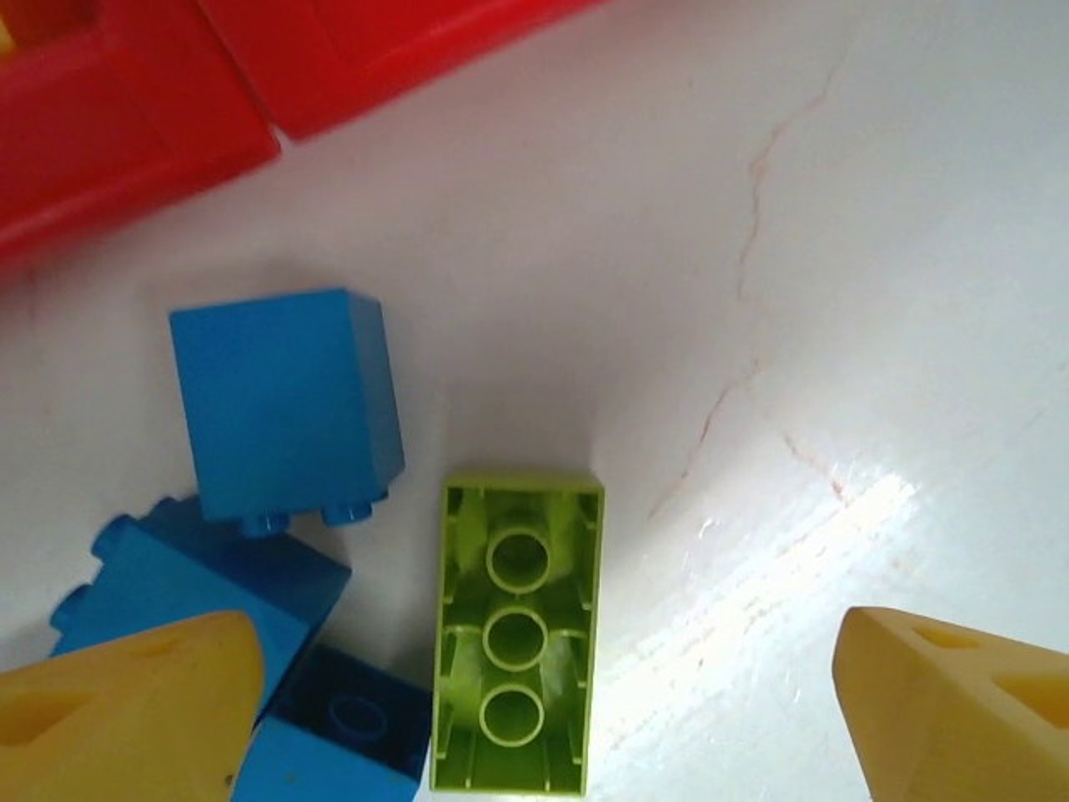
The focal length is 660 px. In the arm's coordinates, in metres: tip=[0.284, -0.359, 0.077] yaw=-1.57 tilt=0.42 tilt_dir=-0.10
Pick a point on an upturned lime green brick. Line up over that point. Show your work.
Upturned lime green brick: at (515, 632)
Spot straight below the gripper: (537, 572)
Error right in the picture: about -0.004 m
Error up in the picture: about -0.013 m
Picture right, in the arm's axes = (cos(yaw), sin(yaw)) = (cos(-1.57), sin(-1.57)) = (0.001, -1.000)
Picture up, in the arm's axes = (-sin(yaw), cos(yaw)) = (1.000, 0.001)
Move = error right * picture right + error up * picture up = -0.004 * (0.001, -1.000) + (-0.013) * (1.000, 0.001) = (-0.013, 0.004) m
New position = tip + move = (0.284, -0.359) + (-0.013, 0.004) = (0.271, -0.355) m
Distance to move = sqrt((-0.013)^2 + 0.004^2) = 0.014 m
Lined up before moving (within 0.02 m)? 0.014 < 0.02, so yes
